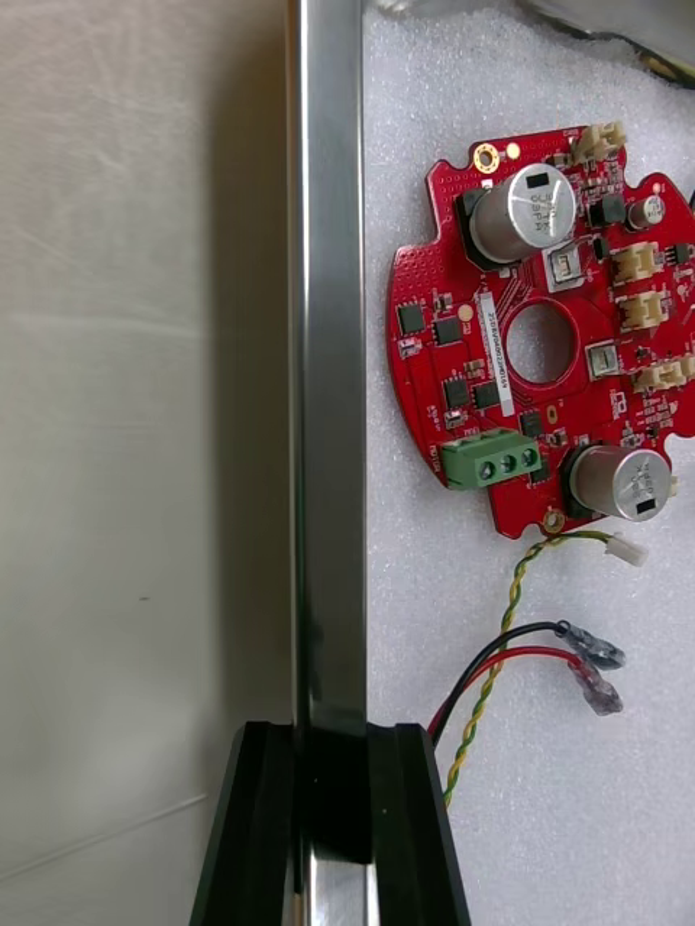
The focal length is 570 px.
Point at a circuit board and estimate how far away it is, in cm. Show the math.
Pixel: (623, 278)
Edges: (540, 133), (540, 527)
Span in the image = 527 - 133 = 394 px
Real span ~ 10.2 cm
Depth = focal length * real span / span in the image = 570 * 10.2 / 394 = 14.8 cm
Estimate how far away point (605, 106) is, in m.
0.159
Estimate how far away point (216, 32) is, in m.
0.111
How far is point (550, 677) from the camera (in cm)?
16.4
